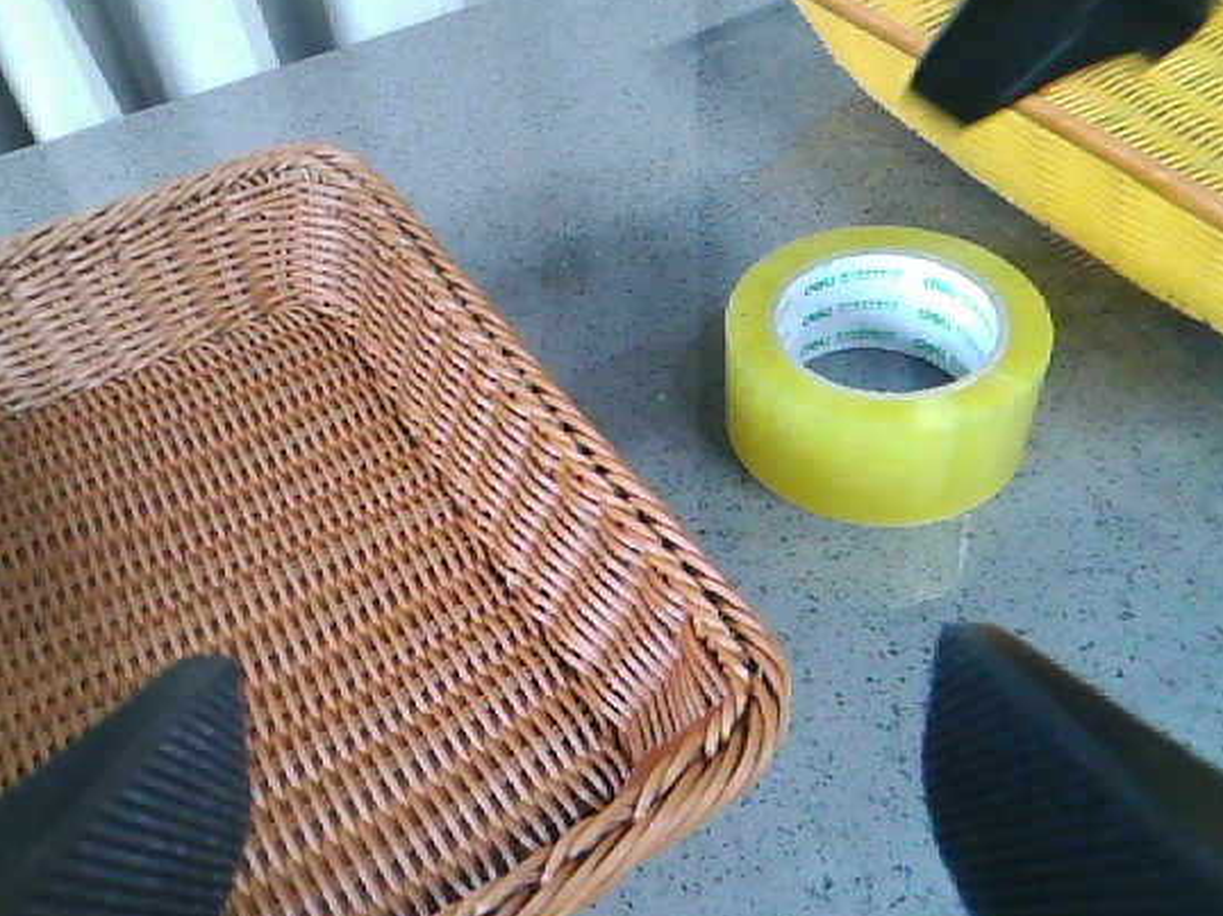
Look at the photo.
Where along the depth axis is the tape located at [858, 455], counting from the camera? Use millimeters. It's about 367 mm away.
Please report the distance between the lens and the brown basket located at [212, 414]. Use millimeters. It's about 428 mm away.
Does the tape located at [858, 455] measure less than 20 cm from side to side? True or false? true
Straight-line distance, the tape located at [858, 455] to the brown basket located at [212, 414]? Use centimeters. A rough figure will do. Just about 24 cm.
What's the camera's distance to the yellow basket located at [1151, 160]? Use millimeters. About 392 mm.
